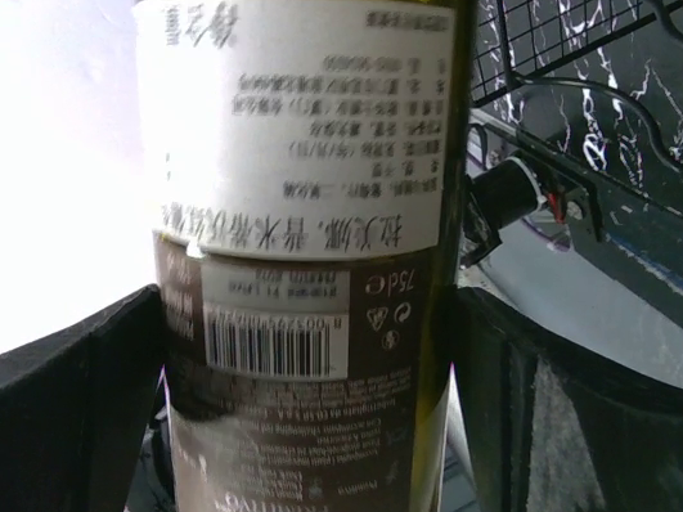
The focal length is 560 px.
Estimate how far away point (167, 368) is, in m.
0.123
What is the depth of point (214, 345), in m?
0.108
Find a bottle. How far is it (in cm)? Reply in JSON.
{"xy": [306, 9], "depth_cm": 8.9}
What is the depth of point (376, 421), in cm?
11.2
